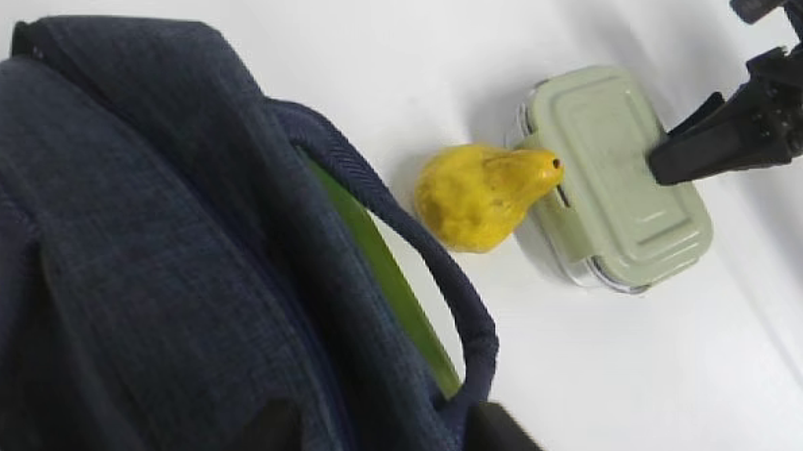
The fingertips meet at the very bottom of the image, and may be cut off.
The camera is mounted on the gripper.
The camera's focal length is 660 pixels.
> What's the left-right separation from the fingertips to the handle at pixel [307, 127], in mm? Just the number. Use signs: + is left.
24
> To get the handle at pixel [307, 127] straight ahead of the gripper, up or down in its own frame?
up
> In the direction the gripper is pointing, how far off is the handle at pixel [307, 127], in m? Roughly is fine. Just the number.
0.12
